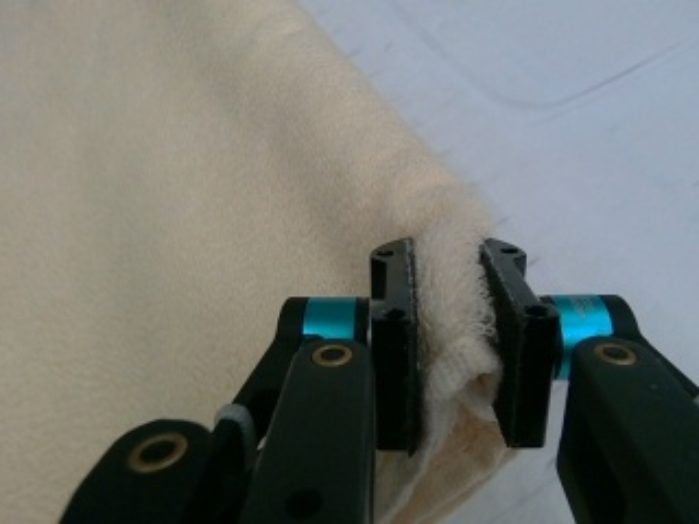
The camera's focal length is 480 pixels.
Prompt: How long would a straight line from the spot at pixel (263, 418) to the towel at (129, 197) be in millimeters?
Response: 162

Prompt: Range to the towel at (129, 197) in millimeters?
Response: 204

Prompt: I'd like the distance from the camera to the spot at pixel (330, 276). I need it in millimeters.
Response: 157

